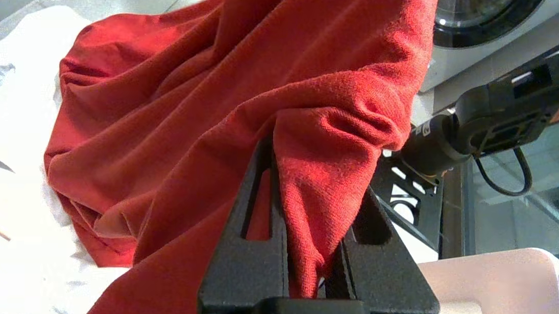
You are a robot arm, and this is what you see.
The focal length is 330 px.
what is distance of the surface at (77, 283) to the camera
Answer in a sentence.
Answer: Along the camera's viewing axis, the surface at (77, 283) is 37.0 cm out.
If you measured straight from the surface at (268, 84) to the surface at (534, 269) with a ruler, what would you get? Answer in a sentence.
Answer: The real-world distance between the surface at (268, 84) and the surface at (534, 269) is approximately 23.1 cm.
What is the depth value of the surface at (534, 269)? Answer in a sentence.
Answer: From the lens, the surface at (534, 269) is about 23.6 cm away.
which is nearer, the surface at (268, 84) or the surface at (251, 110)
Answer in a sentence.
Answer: The surface at (268, 84) and the surface at (251, 110) differ in depth, and the closer of them is the surface at (251, 110).
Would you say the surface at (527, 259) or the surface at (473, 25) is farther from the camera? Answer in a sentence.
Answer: Out of the surface at (527, 259) and the surface at (473, 25), the one further from the camera is the surface at (473, 25).
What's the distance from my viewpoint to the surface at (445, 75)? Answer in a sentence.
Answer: The z-distance from the camera to the surface at (445, 75) is 151.0 cm.
